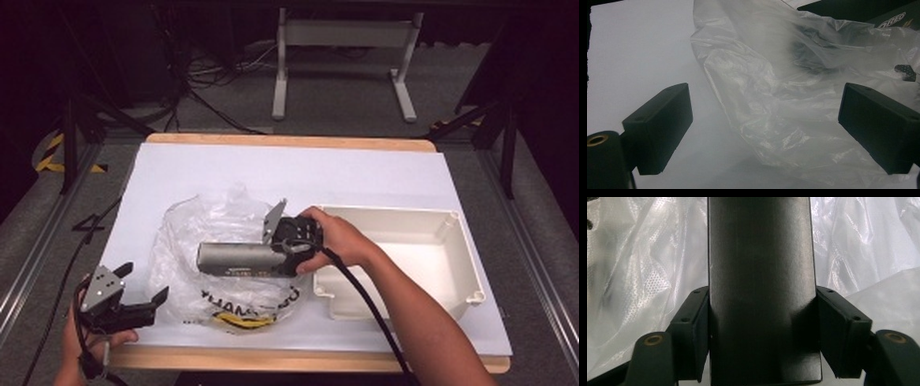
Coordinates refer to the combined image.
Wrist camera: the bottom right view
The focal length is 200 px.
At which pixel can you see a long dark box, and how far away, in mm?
(762,276), 89 mm

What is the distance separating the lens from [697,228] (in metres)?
0.13

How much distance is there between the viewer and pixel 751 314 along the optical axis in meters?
0.09

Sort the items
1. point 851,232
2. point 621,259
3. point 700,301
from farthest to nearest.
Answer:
point 851,232
point 621,259
point 700,301

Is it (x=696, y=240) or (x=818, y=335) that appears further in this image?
(x=696, y=240)

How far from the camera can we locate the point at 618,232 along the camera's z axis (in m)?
0.11

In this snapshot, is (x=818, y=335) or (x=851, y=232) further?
(x=851, y=232)

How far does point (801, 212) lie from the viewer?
93 mm

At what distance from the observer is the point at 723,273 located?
0.291 ft

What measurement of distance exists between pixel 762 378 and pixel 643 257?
0.10 metres

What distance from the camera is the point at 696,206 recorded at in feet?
0.42

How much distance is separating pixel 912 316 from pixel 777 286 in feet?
0.45

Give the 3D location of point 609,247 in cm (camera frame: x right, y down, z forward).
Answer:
(-8.4, -2.6, 11.4)

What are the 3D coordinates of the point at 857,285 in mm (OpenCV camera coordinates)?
(79, -5, 157)

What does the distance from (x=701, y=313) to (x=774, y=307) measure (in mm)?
31

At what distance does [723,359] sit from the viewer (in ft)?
0.27

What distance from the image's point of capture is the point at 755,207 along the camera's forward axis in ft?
0.30
